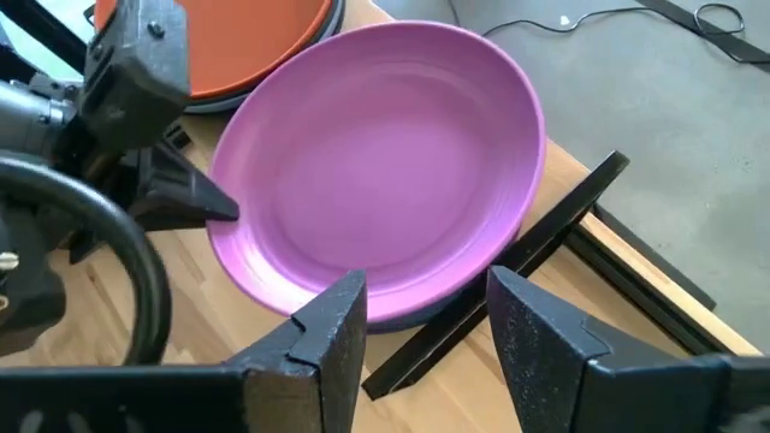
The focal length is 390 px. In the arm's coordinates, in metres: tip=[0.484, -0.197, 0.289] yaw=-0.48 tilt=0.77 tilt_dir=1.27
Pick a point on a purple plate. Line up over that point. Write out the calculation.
Purple plate: at (380, 154)
Where the gripper would land: (447, 331)
Offset right in the picture ≈ -0.035 m
Offset up in the picture ≈ 0.105 m
Picture right, in the arm's axes = (cos(yaw), sin(yaw)) = (cos(-0.48), sin(-0.48)) = (0.887, -0.462)
Picture up, in the arm's axes = (-sin(yaw), cos(yaw)) = (0.462, 0.887)
Move = offset right * picture right + offset up * picture up = -0.035 * (0.887, -0.462) + 0.105 * (0.462, 0.887) = (0.017, 0.109) m
New position = tip + move = (0.484, -0.197) + (0.017, 0.109) = (0.501, -0.088) m
Length of the move = sqrt(0.017^2 + 0.109^2) = 0.110 m
Already lined up (within 0.02 m)? 0.110 >= 0.02, so no
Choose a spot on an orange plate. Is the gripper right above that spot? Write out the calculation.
Orange plate: at (249, 34)
Where the gripper would land: (447, 331)
Offset right in the picture ≈ -0.144 m
Offset up in the picture ≈ 0.229 m
Picture right, in the arm's axes = (cos(yaw), sin(yaw)) = (cos(-0.48), sin(-0.48)) = (0.887, -0.462)
Picture up, in the arm's axes = (-sin(yaw), cos(yaw)) = (0.462, 0.887)
Move = offset right * picture right + offset up * picture up = -0.144 * (0.887, -0.462) + 0.229 * (0.462, 0.887) = (-0.022, 0.270) m
New position = tip + move = (0.484, -0.197) + (-0.022, 0.270) = (0.462, 0.073) m
Length of the move = sqrt((-0.022)^2 + 0.270^2) = 0.271 m
Lined up (within 0.02 m)? 0.271 >= 0.02, so no
